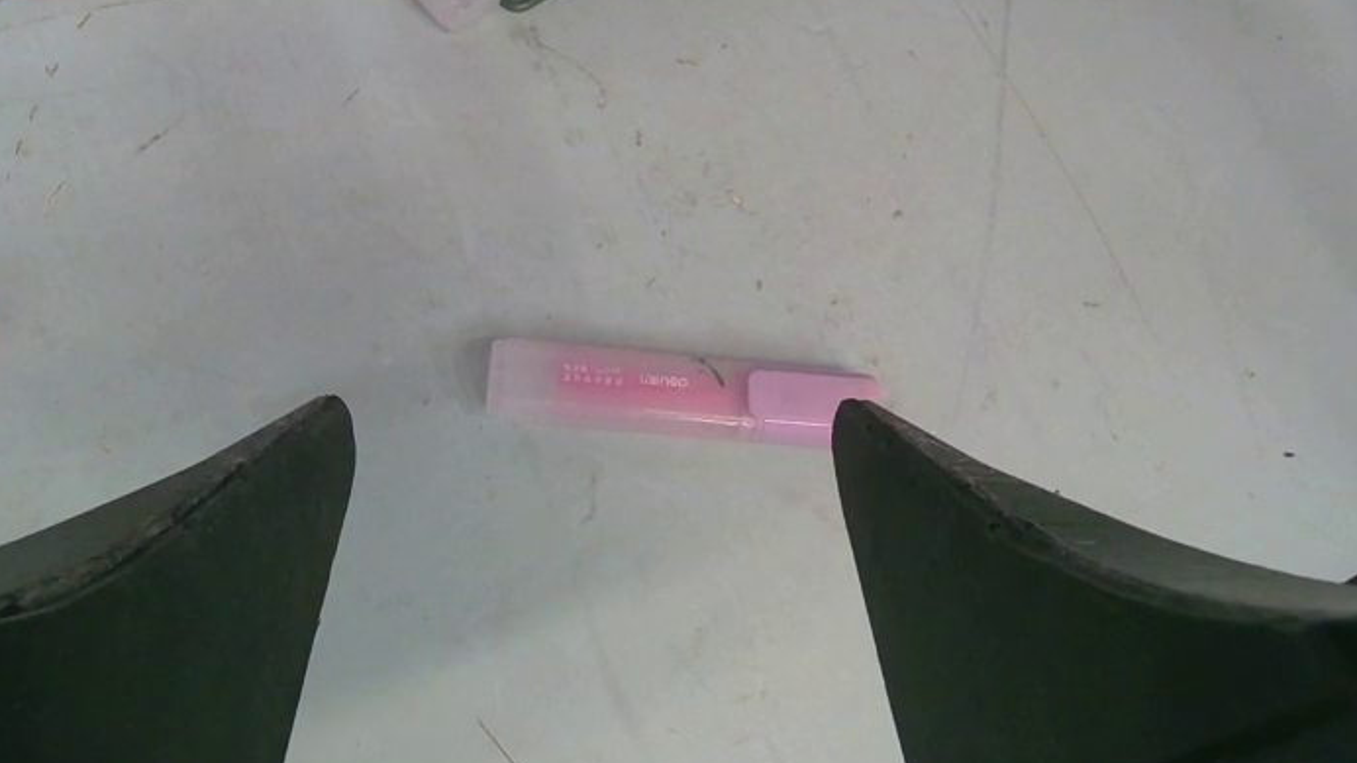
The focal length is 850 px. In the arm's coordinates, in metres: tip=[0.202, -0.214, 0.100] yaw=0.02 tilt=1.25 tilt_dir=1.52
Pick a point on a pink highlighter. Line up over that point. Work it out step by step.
Pink highlighter: at (559, 383)
Spot straight below the gripper: (525, 505)
Error right in the picture: about 0.008 m
Error up in the picture: about 0.031 m
Picture right, in the arm's axes = (cos(yaw), sin(yaw)) = (cos(0.02), sin(0.02)) = (1.000, 0.020)
Picture up, in the arm's axes = (-sin(yaw), cos(yaw)) = (-0.020, 1.000)
Move = error right * picture right + error up * picture up = 0.008 * (1.000, 0.020) + 0.031 * (-0.020, 1.000) = (0.007, 0.031) m
Target = tip + move = (0.202, -0.214) + (0.007, 0.031) = (0.209, -0.183) m
Distance to move = sqrt(0.007^2 + 0.031^2) = 0.032 m
Already lined up (within 0.02 m)? 0.032 >= 0.02, so no
